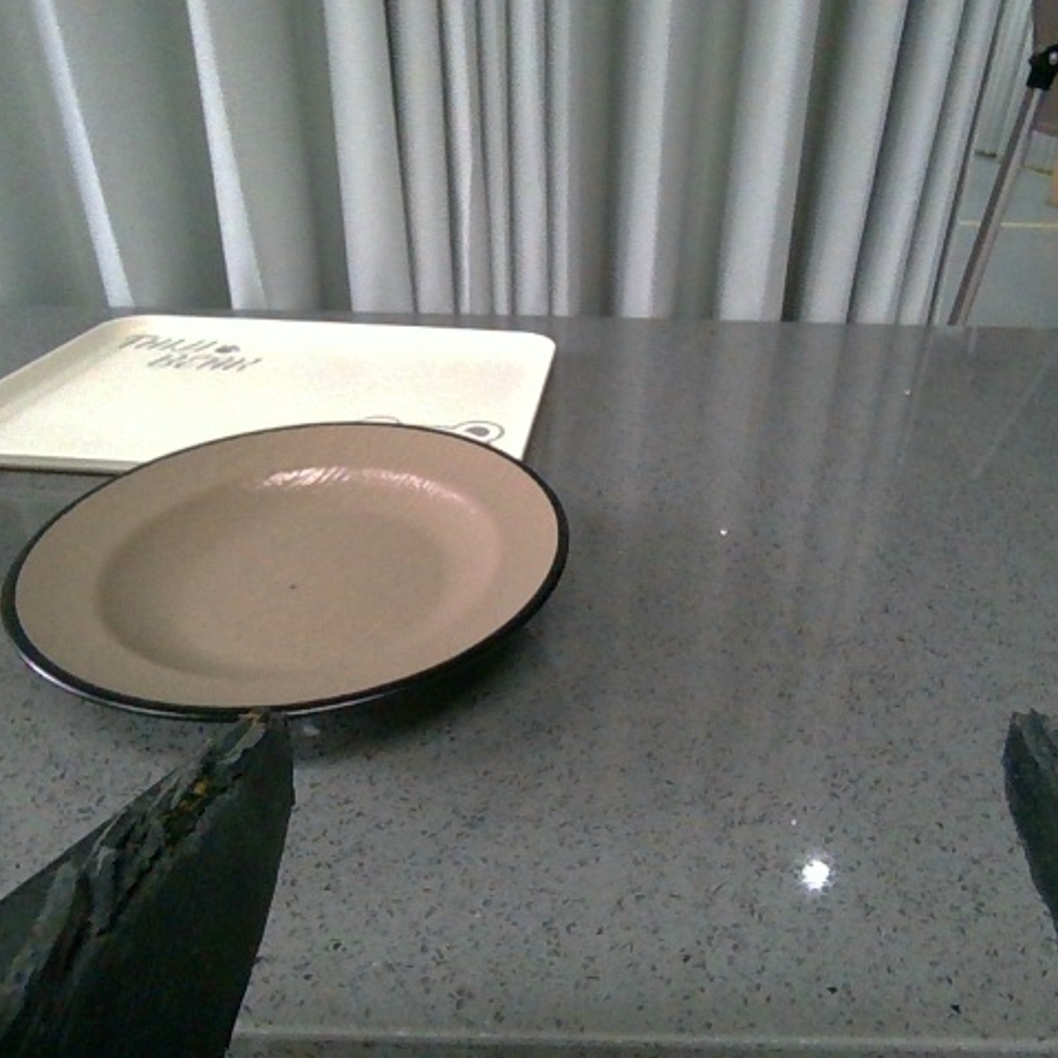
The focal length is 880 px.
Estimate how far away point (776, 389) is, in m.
0.660
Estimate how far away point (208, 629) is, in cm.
36.5
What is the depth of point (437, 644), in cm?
31.9
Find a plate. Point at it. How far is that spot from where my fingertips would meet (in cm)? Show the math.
Where the fingertips would meet: pixel (627, 737), depth: about 10.0 cm
Plate: pixel (300, 567), depth: about 40.3 cm
Forward = object depth - fingertip depth = 40.3 - 10.0 = 30.3 cm
Right of the fingertips: about -12.6 cm
Down from the fingertips: about -1.0 cm
Distance = sqrt(forward^2 + right^2 + down^2) = sqrt(30.3^2 + (-12.6)^2 + (-1.0)^2) = 32.8 cm
